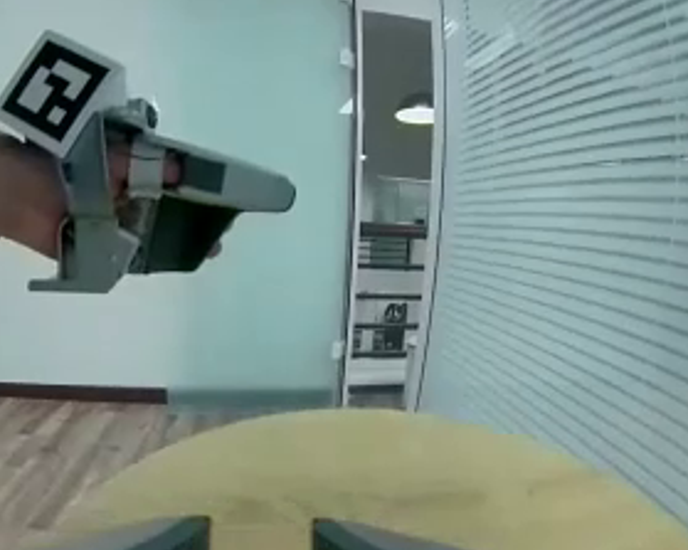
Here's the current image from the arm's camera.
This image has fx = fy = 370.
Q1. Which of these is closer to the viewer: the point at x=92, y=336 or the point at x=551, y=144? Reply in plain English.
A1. Of the point at x=551, y=144 and the point at x=92, y=336, the one nearer the lens is the point at x=551, y=144.

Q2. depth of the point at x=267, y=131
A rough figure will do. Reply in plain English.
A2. The point at x=267, y=131 appears at a camera distance of 6 feet.

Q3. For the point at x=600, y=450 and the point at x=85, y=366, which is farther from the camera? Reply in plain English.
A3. When the point at x=600, y=450 and the point at x=85, y=366 are compared by camera distance, the farther is the point at x=85, y=366.

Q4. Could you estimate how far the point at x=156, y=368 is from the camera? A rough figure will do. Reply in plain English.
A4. In camera coordinates, the point at x=156, y=368 has a depth of 6 feet.

